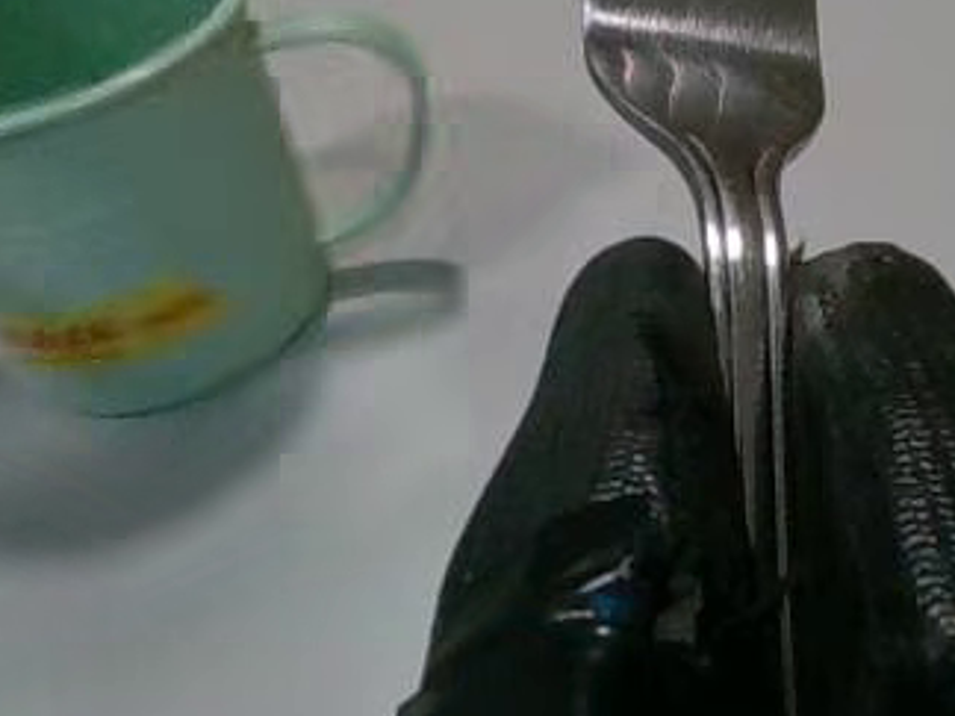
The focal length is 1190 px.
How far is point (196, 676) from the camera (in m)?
0.21
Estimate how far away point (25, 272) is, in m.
0.23
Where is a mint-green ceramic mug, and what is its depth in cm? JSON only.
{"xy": [72, 116], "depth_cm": 21.9}
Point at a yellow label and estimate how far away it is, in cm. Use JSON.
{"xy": [122, 328], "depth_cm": 24.6}
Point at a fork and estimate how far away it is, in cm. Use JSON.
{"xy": [700, 19], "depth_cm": 12.7}
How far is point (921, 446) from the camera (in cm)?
6.8
